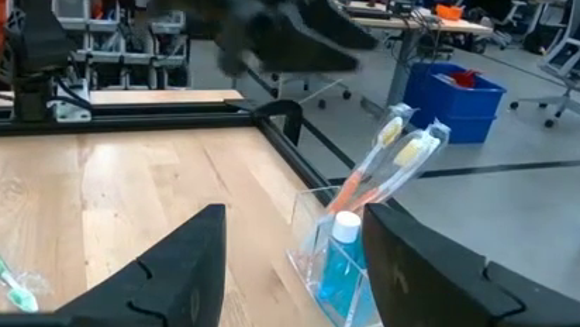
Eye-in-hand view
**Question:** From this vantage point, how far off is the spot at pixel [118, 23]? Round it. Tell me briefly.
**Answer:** Maybe 2.1 meters.

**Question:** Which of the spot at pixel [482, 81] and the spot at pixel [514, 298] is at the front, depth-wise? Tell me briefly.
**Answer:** The spot at pixel [514, 298] is the nearer one.

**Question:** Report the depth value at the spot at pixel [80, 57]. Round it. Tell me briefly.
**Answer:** Estimated at 2.1 meters.

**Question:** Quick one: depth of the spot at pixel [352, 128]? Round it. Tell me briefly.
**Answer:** Roughly 3.1 meters from the viewpoint.

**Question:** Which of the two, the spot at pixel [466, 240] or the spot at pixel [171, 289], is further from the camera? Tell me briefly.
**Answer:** The spot at pixel [466, 240] is further.

